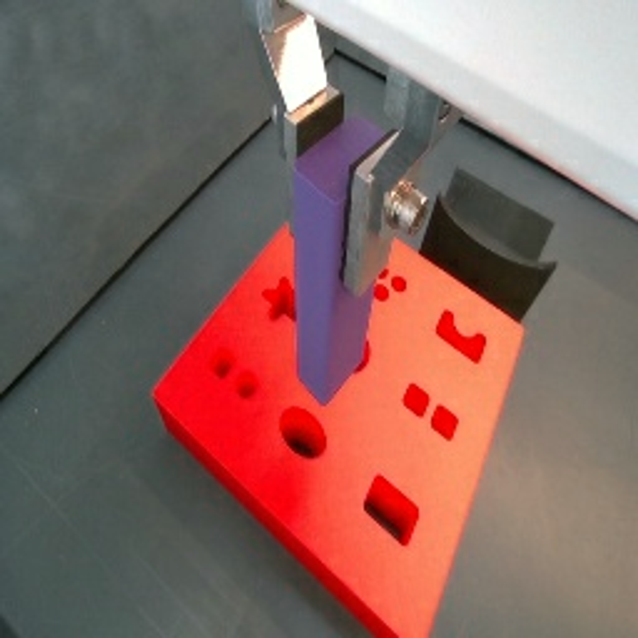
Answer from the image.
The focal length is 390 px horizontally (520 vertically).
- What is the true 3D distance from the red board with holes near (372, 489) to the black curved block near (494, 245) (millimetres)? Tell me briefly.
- Best guess: 280 mm.
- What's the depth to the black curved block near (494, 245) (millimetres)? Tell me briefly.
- It's 454 mm away.
